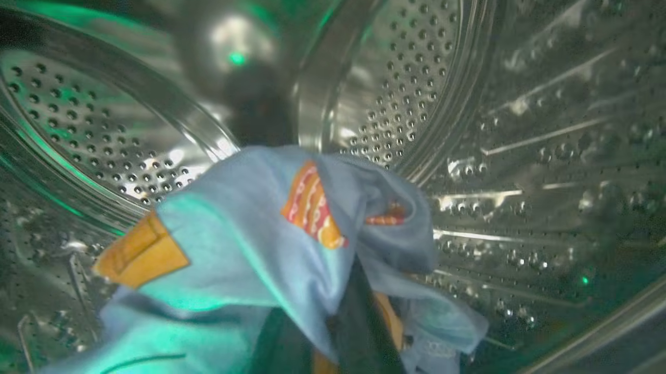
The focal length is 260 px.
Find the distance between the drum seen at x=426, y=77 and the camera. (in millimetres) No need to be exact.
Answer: Approx. 286 mm.
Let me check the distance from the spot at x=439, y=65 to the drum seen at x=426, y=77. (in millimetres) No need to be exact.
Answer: Approx. 18 mm.
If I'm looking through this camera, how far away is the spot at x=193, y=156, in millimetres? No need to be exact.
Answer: Approx. 278 mm.
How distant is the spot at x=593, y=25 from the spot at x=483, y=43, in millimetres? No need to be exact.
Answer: Approx. 96 mm.
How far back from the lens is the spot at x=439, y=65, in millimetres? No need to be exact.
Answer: Approx. 281 mm.
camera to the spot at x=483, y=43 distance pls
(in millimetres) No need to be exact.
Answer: Approx. 260 mm.
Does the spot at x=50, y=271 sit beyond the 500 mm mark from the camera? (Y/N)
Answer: N.
